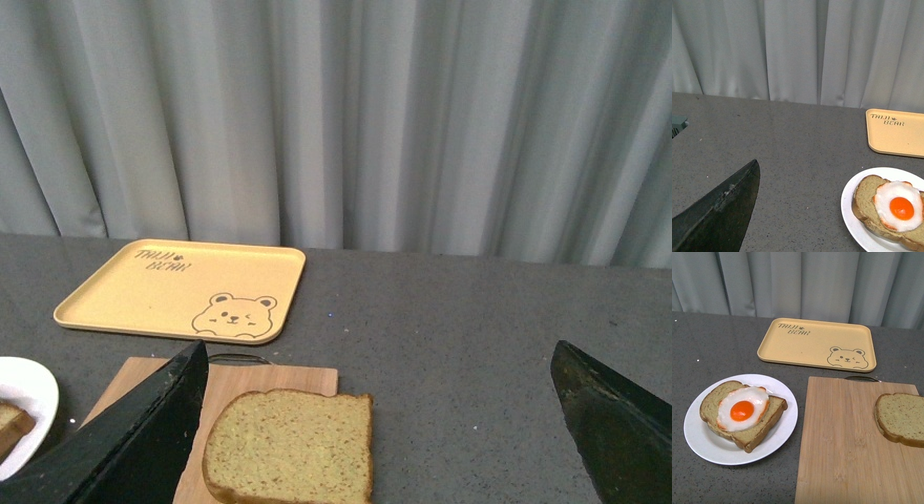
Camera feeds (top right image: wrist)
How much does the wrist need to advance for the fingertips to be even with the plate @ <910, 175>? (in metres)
0.272 metres
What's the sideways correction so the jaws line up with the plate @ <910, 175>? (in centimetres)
17.8 centimetres right
